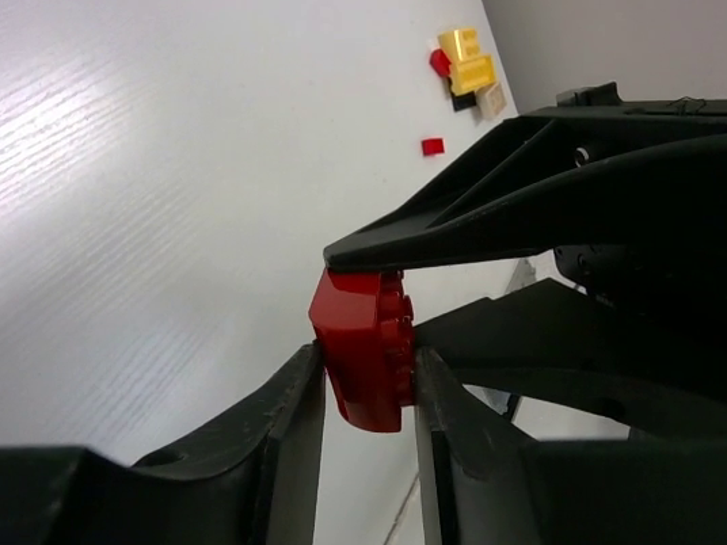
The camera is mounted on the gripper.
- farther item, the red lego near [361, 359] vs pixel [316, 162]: pixel [316, 162]
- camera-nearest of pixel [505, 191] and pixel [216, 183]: pixel [505, 191]
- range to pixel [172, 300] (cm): 31.8
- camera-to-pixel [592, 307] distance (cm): 16.0
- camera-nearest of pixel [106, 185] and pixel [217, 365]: pixel [106, 185]
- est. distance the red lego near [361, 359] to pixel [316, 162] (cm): 30.4
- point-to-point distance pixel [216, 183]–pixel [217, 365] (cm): 11.5
